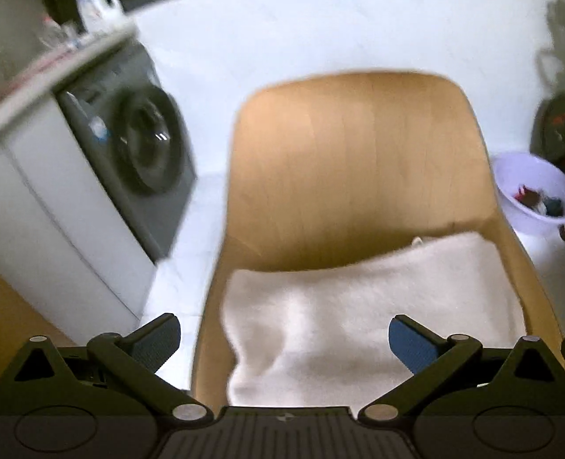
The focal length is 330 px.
- What's the additional depth of pixel 122,244 compared with pixel 473,295? Tell me briefly.
- Approximately 79.1 centimeters.
- whether pixel 354,267 is farther from the viewer than pixel 65,438
(Y/N)
- Y
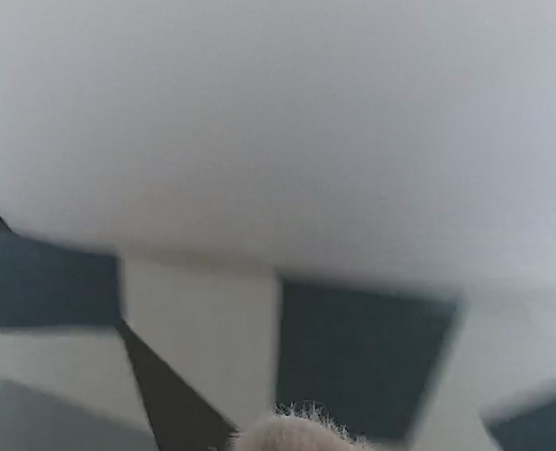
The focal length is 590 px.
- whether pixel 504,38 is farther from the viewer than pixel 320,208
(Y/N)
- N
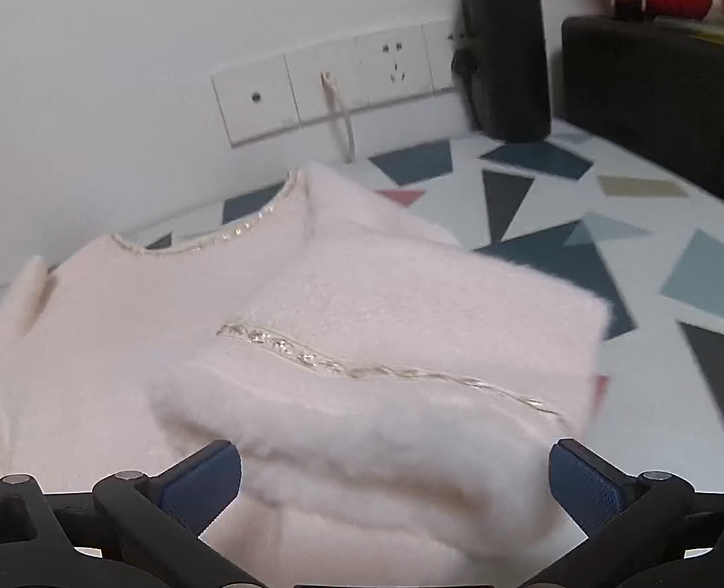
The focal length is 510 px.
- whether pixel 493,193 is farther from the viewer than pixel 276,145
(Y/N)
- N
